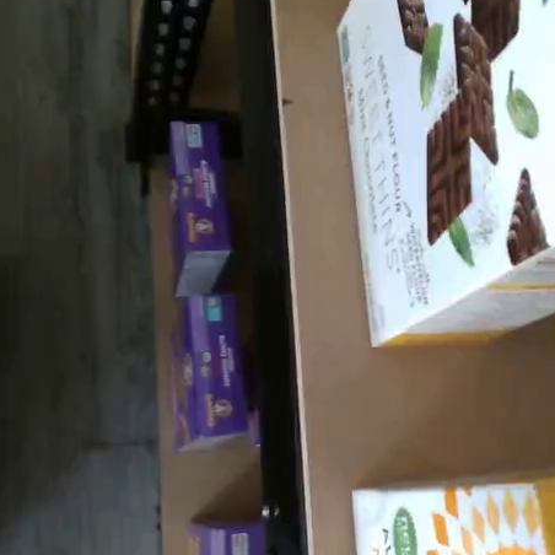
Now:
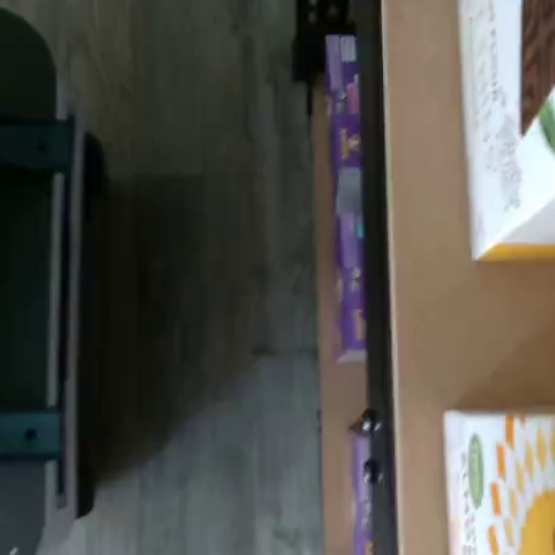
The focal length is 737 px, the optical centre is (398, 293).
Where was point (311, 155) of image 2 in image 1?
[146, 237]
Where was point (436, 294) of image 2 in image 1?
[341, 380]
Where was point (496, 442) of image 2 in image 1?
[433, 513]
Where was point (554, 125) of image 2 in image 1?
[466, 240]
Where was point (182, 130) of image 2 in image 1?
[3, 211]
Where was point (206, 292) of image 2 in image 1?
[29, 383]
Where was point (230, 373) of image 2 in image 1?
[56, 470]
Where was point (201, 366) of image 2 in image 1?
[23, 464]
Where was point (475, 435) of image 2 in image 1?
[402, 508]
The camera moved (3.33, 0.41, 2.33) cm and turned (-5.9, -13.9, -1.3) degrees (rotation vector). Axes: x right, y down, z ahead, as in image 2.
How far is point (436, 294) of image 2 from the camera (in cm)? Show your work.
Same point in image 1: (341, 380)
Lens distortion: small
With the camera's turn undone = (341, 380) rotated by (5.9, 13.9, 1.3) degrees = (520, 305)
Shift in x = 520 - 436 = 84 px
Pixels from centre = 520 - 398 = 122 px
Depth = (focal length * move right - pixels from centre * move ahead) / shift = (737 * 3.33 - 122 * 2.33) / 84 = (2454.21 - 284.26) / 84 = 2169.95 / 84 = 25.8 cm
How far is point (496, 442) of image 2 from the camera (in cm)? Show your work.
Same point in image 1: (433, 513)
Lens distortion: small
With the camera's turn undone = (433, 513) rotated by (5.9, 13.9, 1.3) degrees = (610, 442)
Shift in x = 610 - 496 = 114 px
Pixels from centre = 610 - 398 = 212 px
Depth = (focal length * move right - pixels from centre * move ahead) / shift = (737 * 3.33 - 212 * 2.33) / 114 = (2454.21 - 493.96) / 114 = 1960.25 / 114 = 17.2 cm
